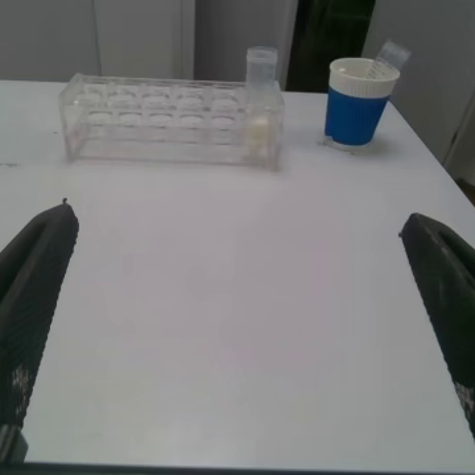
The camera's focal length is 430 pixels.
Edge to edge, how wide is the blue-banded paper cup?
(A) 0.065 m
(B) 0.034 m
(C) 0.009 m
(D) 0.018 m
=> A
longest dimension the blue-banded paper cup
(A) 0.030 m
(B) 0.055 m
(C) 0.102 m
(D) 0.016 m
=> C
Work out how far the blue-banded paper cup is from the camera's viewpoint.
(A) 0.462 m
(B) 0.221 m
=> A
